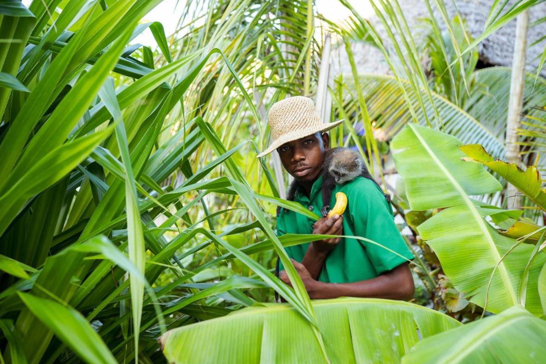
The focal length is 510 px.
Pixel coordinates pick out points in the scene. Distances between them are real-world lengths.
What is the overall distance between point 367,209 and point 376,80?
2.85m

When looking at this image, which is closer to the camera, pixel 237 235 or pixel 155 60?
pixel 155 60

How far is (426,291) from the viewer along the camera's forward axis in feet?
10.1

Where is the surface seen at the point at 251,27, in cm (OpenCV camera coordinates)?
(-9, -65, 214)

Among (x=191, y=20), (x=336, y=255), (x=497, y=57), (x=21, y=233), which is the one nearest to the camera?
(x=21, y=233)

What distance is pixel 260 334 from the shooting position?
956 mm

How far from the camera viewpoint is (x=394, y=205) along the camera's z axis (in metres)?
3.00

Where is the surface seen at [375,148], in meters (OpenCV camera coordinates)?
(0.38, -0.12, 1.86)

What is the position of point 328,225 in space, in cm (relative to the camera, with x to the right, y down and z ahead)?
(13, 10, 117)

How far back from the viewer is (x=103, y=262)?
35.2 inches

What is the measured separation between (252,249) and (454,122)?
304 centimetres

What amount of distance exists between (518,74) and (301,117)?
2.05 m

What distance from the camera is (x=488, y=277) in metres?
1.40

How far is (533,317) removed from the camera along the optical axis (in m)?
0.98

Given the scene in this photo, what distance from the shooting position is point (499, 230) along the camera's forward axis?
5.62 ft

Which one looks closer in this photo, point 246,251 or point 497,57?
point 246,251

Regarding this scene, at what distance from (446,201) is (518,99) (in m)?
1.68

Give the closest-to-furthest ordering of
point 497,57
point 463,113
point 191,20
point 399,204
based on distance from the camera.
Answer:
point 191,20 < point 399,204 < point 463,113 < point 497,57

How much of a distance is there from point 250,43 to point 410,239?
1953 millimetres

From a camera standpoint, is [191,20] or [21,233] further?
[191,20]

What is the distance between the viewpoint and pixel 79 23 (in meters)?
1.38

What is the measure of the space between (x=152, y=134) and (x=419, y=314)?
0.68 metres

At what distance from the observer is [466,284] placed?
1.41 m
